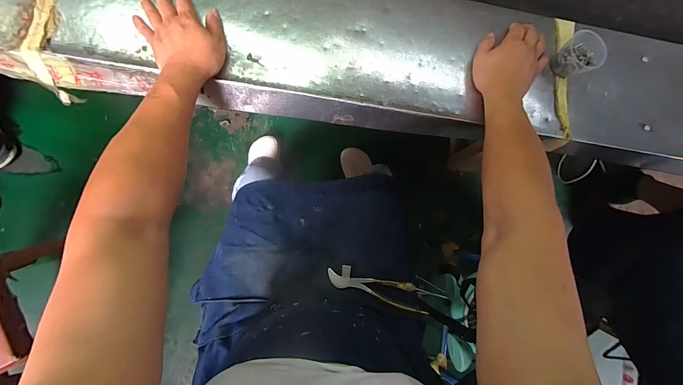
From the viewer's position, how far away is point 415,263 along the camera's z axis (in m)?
1.382

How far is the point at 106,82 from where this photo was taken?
18.11 inches

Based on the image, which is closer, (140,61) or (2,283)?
(140,61)

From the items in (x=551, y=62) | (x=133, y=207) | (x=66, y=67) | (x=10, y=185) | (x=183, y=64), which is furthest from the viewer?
(x=10, y=185)

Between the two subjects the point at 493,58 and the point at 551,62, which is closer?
the point at 493,58

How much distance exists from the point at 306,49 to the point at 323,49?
2.6 centimetres

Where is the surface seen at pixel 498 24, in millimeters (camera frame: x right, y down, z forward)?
(269, -286, 507)

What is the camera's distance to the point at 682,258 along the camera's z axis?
30.25 inches

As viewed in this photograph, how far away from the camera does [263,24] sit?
1.538ft

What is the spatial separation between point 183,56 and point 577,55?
0.603m

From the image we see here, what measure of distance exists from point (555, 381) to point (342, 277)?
38.0 centimetres

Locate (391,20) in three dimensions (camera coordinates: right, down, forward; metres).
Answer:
(0.083, -0.285, 0.492)

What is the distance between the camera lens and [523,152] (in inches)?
14.57

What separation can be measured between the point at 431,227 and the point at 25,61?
1.318 meters

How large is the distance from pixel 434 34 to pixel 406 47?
0.054m

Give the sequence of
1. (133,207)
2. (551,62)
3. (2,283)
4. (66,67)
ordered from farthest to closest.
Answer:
(2,283), (551,62), (66,67), (133,207)

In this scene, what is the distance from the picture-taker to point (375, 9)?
49.3cm

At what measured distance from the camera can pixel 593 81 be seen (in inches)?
20.33

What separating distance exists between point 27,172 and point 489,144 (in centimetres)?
150.0

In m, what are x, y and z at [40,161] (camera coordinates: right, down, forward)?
(-1.110, -0.115, 1.093)

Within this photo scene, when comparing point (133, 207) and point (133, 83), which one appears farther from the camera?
point (133, 83)

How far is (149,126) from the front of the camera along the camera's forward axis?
0.344m

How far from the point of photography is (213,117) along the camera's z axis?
1.135 metres
